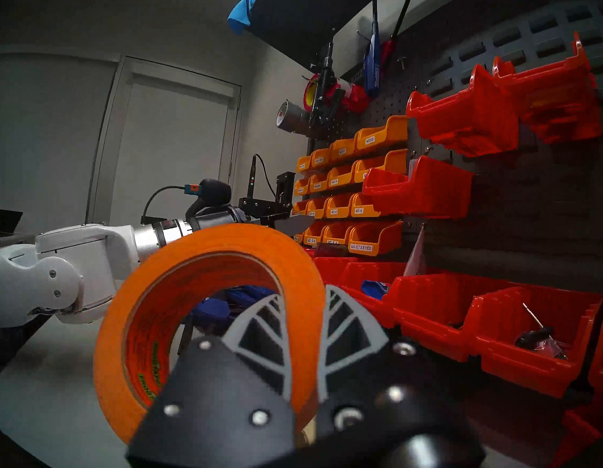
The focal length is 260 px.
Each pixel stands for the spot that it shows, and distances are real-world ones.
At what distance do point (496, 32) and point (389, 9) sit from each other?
0.58 metres

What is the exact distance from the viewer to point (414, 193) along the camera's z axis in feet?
1.11

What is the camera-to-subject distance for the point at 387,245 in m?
0.50

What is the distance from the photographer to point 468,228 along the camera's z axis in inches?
16.27

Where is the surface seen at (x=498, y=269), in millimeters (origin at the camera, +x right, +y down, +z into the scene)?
(303, 56, 365)

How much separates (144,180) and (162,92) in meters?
0.79

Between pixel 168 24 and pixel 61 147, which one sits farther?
pixel 168 24

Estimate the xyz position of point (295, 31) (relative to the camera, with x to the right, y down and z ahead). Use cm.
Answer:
(-2.3, -69.5, 80.5)

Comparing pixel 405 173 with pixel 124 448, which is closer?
pixel 124 448

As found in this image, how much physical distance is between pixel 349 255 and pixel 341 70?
81.0 centimetres

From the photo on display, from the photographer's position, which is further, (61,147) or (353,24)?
(61,147)

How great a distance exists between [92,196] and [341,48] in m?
2.04

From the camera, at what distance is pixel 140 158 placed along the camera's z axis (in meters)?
1.99

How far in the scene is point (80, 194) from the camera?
5.899ft

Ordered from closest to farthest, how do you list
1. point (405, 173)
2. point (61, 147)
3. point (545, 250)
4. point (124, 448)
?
point (124, 448) → point (545, 250) → point (405, 173) → point (61, 147)

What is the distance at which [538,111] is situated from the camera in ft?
0.71

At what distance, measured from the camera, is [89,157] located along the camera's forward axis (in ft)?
5.97

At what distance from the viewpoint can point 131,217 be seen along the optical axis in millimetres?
1980

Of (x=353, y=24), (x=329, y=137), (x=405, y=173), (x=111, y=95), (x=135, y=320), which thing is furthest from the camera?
(x=111, y=95)

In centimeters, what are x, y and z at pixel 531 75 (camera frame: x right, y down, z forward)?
(22.5, -15.2, 19.6)

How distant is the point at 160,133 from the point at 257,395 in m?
2.48

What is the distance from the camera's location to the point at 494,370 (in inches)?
8.12

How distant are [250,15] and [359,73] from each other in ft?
1.37
